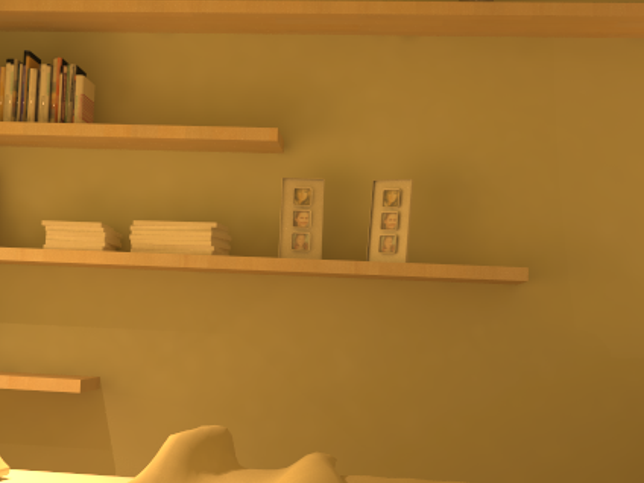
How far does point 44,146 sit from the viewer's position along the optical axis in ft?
14.6

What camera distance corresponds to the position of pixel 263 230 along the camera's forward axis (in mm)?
4434

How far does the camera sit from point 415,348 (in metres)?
4.39

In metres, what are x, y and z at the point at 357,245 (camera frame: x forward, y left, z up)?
(4.42, -0.11, -0.01)

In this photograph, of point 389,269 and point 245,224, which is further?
point 245,224

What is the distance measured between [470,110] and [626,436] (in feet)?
3.70

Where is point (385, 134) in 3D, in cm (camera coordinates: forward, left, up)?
(444, -20, 35)

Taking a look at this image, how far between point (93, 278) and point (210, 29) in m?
0.91

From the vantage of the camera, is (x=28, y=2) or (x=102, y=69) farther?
(x=102, y=69)

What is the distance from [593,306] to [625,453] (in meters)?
0.46

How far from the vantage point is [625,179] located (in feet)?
14.4

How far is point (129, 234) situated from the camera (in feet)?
13.9

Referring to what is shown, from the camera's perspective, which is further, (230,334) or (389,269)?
(230,334)

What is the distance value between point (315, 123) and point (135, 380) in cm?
103

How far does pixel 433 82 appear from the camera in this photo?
4.44 meters

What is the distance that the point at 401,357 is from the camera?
14.4 feet

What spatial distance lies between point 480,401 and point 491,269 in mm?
502

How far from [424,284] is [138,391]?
99 cm

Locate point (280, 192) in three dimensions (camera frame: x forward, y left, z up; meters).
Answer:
(4.44, 0.14, 0.16)

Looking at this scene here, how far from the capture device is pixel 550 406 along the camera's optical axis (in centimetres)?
436

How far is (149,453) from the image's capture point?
440 centimetres
